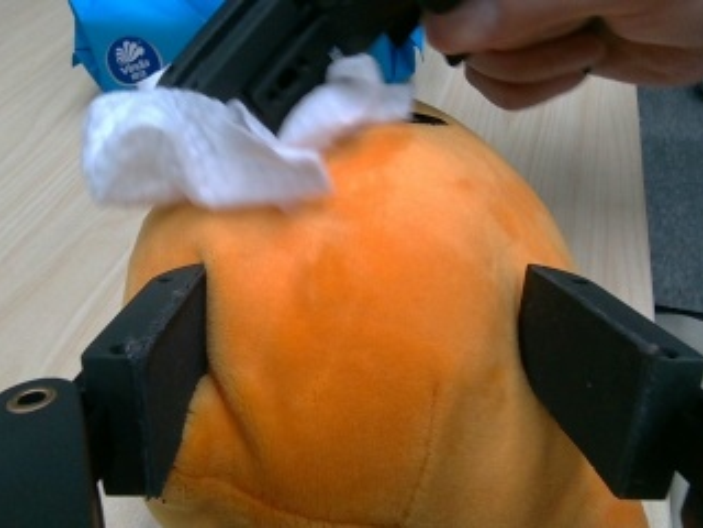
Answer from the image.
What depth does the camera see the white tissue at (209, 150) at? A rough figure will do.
Roughly 10cm
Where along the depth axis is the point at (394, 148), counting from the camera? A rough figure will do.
Roughly 11cm
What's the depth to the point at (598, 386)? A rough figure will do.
Roughly 8cm
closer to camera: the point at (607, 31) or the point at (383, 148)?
The point at (383, 148)
